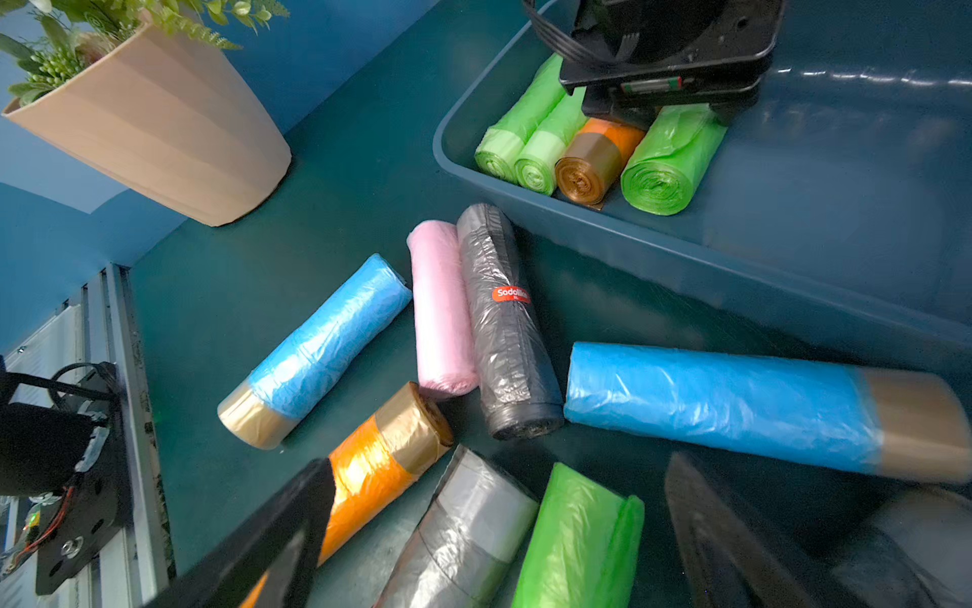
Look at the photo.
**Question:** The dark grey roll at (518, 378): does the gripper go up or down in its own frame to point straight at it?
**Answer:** down

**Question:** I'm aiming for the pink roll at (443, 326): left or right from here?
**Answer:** left

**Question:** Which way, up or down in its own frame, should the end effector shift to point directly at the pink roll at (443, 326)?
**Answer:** down

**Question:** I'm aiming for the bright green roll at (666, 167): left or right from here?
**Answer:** right

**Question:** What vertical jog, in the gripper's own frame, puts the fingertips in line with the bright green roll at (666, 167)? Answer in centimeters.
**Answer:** up by 5.6

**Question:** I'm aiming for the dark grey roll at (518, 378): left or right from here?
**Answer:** right

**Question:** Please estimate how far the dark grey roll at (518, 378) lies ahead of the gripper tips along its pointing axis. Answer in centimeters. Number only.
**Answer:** 8.7

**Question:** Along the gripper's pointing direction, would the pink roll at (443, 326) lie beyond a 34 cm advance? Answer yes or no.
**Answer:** no

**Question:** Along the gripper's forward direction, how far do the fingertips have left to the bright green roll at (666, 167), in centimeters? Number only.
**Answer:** 16.8

